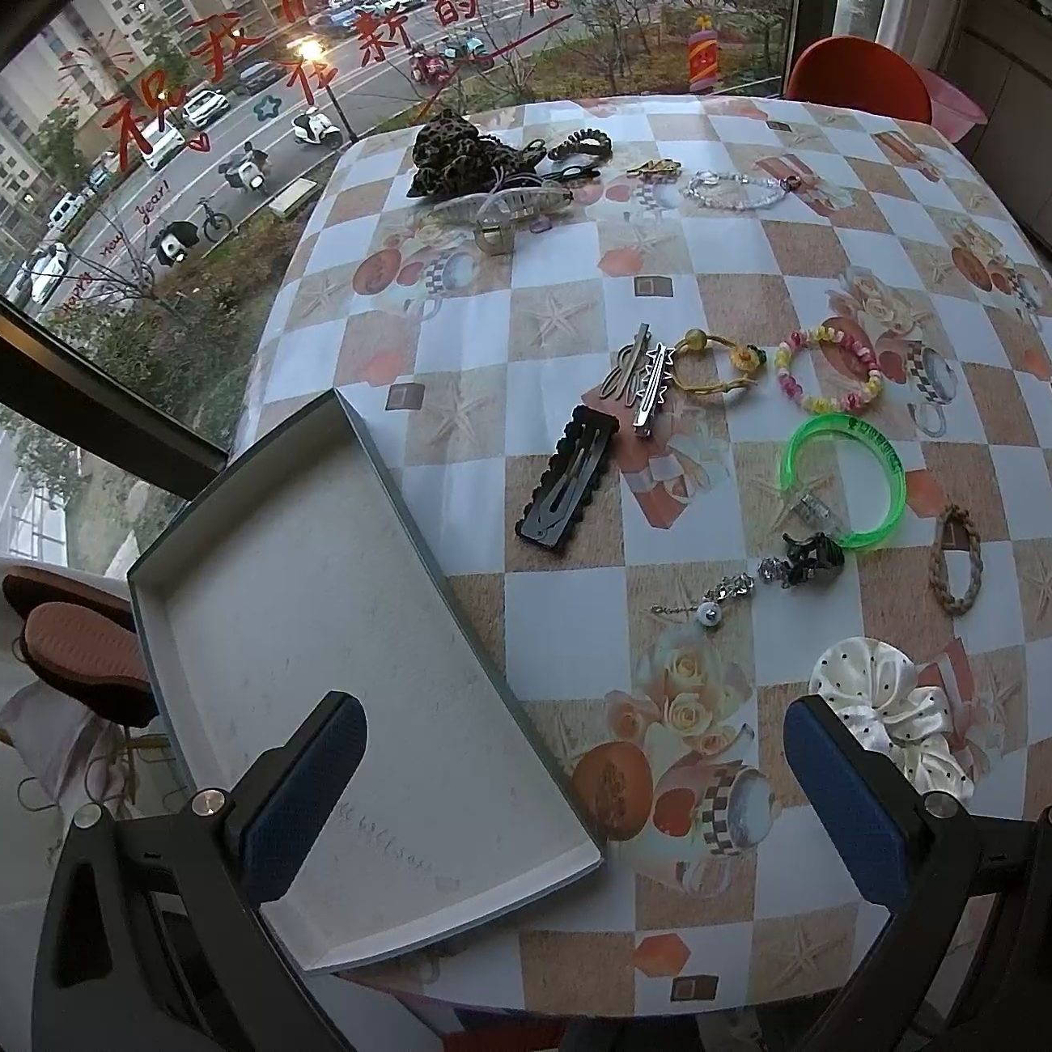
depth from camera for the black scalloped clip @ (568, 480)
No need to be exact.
27cm
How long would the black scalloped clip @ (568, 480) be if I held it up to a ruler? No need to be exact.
8cm
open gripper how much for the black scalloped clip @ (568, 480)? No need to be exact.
3cm
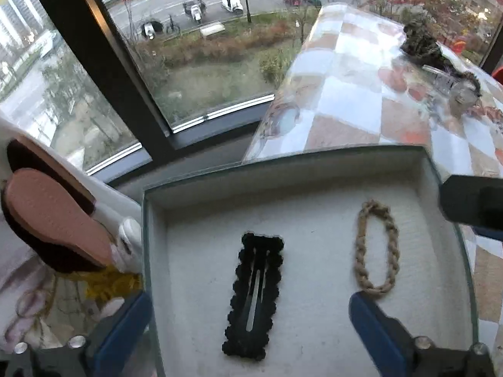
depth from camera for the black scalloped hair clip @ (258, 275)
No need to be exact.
15cm
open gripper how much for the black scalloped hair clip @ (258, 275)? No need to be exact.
3cm
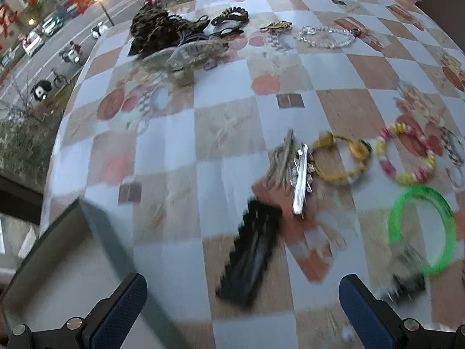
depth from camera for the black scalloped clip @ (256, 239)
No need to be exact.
17cm
